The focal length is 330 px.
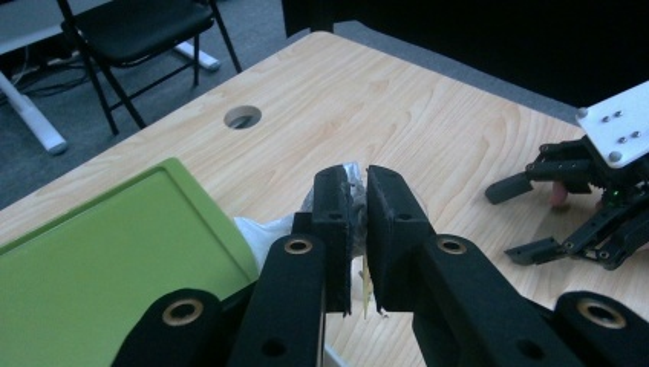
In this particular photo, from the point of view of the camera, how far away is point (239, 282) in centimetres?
16.0

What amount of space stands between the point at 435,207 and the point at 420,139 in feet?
0.328

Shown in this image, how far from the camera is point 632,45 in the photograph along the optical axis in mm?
1052

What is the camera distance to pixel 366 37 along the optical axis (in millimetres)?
1708

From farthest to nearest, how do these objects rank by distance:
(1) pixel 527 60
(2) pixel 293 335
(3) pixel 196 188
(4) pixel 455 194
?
1. (1) pixel 527 60
2. (4) pixel 455 194
3. (3) pixel 196 188
4. (2) pixel 293 335

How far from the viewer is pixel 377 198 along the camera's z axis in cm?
9.1

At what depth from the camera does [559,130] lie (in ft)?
1.327

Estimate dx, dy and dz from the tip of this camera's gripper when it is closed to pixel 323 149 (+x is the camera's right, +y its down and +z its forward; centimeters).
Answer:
(-1.1, -4.9, 28.5)

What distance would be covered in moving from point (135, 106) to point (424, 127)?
1493 millimetres

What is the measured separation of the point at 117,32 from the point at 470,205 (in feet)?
3.697

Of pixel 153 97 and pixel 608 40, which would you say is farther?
pixel 153 97

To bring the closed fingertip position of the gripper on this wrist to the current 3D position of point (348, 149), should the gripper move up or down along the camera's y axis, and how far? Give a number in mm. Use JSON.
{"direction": "up", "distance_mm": 49}

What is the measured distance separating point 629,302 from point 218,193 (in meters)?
0.387

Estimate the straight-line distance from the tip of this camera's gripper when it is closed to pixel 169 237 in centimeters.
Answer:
11.7

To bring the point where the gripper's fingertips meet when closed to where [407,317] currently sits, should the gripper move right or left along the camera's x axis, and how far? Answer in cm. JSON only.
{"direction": "right", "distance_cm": 5.8}

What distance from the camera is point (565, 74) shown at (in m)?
1.218

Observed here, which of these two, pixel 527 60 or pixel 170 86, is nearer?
pixel 527 60

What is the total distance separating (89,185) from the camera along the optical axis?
0.381m

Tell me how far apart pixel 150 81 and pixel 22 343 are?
1.743 m

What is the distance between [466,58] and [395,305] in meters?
1.570

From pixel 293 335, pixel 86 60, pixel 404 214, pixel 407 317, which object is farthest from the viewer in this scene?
pixel 86 60

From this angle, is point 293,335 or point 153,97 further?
point 153,97

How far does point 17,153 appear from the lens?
4.422ft

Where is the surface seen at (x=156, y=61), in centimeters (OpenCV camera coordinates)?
(-88.4, -64.3, 173.9)

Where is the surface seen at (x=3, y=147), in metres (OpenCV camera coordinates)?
(-1.336, -0.151, 1.375)

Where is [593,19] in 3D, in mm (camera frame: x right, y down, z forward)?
(868, -533, 1067)

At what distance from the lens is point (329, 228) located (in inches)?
3.10
